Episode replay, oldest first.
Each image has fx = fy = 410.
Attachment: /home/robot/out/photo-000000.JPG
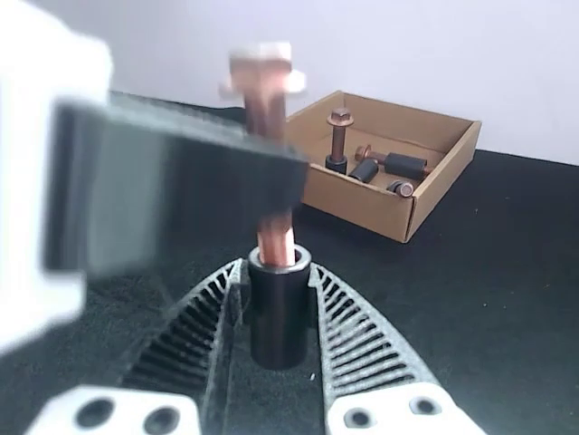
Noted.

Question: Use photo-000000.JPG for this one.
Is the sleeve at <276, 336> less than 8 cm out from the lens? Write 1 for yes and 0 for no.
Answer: 0

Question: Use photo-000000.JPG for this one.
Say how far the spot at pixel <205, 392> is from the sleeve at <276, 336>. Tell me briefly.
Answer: They're about 4.6 cm apart.

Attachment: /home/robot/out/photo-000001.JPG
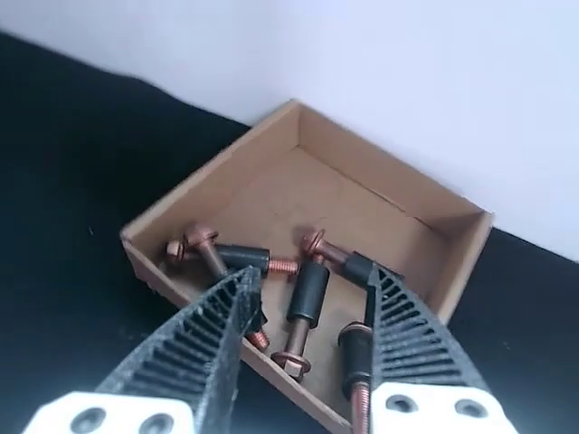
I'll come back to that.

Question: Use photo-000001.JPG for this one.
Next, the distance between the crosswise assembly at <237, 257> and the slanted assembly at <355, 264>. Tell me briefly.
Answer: Estimated: 7.0 cm.

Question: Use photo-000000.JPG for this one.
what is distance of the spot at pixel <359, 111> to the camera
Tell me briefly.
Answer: It's about 43.9 cm away.

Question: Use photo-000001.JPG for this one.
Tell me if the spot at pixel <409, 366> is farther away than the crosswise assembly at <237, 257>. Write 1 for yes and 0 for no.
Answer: 0

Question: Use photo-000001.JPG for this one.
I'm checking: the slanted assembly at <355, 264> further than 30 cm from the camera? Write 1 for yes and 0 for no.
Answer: 0

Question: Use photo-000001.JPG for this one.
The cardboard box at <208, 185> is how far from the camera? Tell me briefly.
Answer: 24.2 cm or so.

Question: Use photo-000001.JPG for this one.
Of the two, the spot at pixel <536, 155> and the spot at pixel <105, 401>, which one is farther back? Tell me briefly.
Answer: It's the spot at pixel <536, 155>.

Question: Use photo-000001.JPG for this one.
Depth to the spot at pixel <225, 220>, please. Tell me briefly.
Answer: I'd estimate 26.8 cm.

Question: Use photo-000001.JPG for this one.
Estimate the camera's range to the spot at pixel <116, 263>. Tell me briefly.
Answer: It's roughly 24.5 cm from the lens.

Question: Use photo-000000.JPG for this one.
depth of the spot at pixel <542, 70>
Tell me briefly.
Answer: Roughly 37.0 cm.

